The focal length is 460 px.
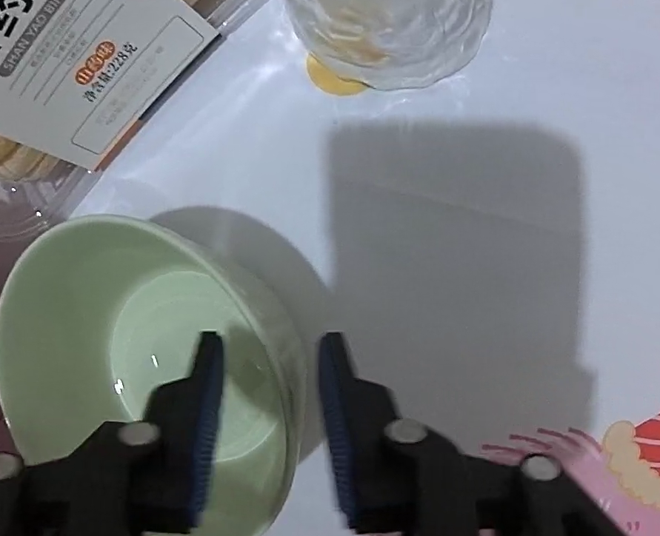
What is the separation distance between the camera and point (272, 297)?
0.163 metres

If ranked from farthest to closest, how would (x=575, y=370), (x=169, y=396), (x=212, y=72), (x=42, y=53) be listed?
(x=212, y=72), (x=575, y=370), (x=42, y=53), (x=169, y=396)

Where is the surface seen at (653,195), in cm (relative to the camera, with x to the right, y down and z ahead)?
(12.4, -2.4, 13.9)

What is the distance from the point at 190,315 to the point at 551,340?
0.141 metres

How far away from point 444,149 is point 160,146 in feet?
0.380

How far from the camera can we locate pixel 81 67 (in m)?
0.137

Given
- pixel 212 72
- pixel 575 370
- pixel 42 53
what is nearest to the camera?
pixel 42 53

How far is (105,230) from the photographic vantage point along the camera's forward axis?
0.420 ft

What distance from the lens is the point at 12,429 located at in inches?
5.24

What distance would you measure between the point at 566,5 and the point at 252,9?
0.130 metres

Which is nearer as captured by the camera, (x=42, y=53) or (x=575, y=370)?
(x=42, y=53)

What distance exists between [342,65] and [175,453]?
13.4 cm

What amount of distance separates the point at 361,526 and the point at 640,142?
0.519 ft

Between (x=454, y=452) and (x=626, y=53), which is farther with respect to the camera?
(x=626, y=53)

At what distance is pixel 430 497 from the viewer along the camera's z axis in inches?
2.63

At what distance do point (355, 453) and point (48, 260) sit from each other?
0.116 meters

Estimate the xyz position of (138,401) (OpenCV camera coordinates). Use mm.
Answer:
(-83, 61, 183)

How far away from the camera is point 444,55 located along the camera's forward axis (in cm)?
14.2

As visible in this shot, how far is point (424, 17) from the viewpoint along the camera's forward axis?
0.392ft

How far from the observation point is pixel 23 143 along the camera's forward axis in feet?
0.468

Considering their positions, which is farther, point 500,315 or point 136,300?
point 136,300

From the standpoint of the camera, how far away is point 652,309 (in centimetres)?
14.1

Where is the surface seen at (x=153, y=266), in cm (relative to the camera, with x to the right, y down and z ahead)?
(-6.8, 0.0, 16.8)
